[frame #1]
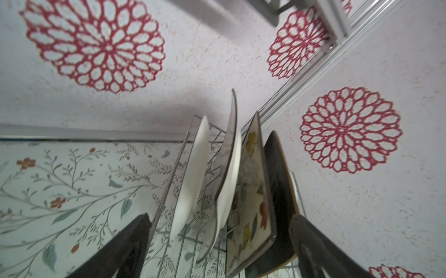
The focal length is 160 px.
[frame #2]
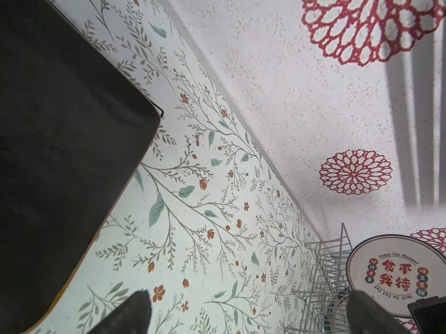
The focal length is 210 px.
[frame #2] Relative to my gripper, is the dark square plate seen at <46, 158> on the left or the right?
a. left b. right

a

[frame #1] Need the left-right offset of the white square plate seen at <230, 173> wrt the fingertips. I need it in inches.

Right by 0.4 inches.

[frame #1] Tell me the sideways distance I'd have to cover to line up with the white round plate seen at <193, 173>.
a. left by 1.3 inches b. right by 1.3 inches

a

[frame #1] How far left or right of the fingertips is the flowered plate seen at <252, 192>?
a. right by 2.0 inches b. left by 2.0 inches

a

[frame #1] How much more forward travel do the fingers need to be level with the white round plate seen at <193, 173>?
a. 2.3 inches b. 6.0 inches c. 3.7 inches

c

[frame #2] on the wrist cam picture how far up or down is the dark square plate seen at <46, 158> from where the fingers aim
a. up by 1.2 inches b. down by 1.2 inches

a

